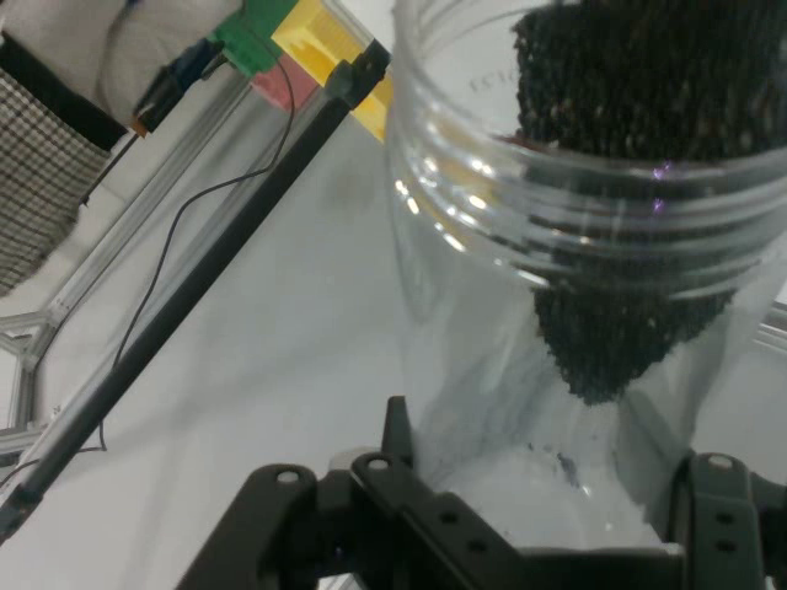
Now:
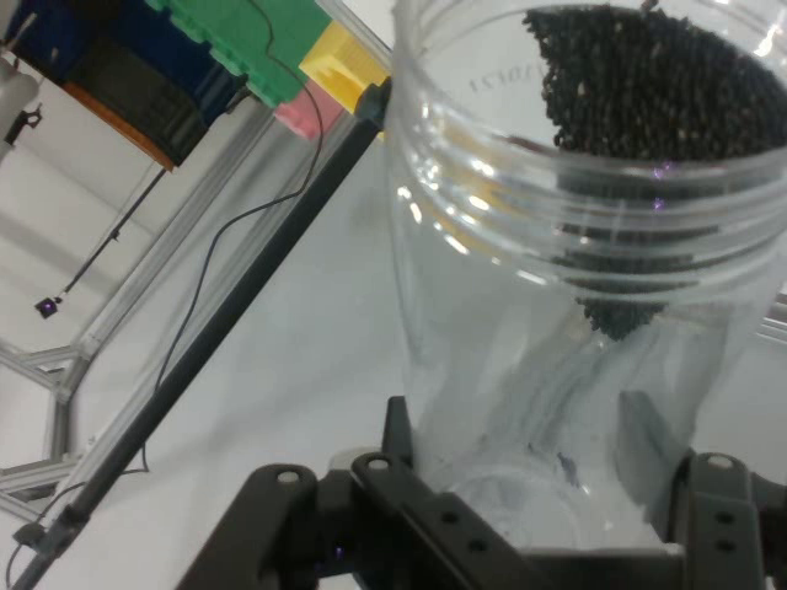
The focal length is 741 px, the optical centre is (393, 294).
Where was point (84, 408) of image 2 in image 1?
[50, 376]
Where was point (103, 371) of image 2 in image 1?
[71, 340]
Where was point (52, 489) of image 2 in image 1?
[16, 458]
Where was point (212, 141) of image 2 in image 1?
[187, 108]
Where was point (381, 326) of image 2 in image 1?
[352, 305]
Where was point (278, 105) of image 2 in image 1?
[255, 74]
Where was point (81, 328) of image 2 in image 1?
[50, 295]
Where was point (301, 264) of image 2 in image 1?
[274, 239]
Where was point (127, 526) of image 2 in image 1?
[89, 498]
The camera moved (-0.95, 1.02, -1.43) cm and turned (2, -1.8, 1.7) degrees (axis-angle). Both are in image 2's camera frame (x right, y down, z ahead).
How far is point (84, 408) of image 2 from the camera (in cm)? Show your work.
Match in image 1: (50, 376)
Lens distortion: small
With the camera's turn undone = (50, 376) rotated by (-2, 1.8, -1.7) degrees = (79, 411)
Shift in x = 79 - 84 = -5 px, too small to triangulate
Depth by eye ≈ 263.2 cm
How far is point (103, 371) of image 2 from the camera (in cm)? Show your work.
Match in image 1: (71, 340)
Lens distortion: small
With the camera's turn undone = (71, 340) rotated by (-2, 1.8, -1.7) degrees = (99, 374)
Shift in x = 99 - 103 = -4 px, too small to triangulate
Depth by eye ≈ 272.1 cm
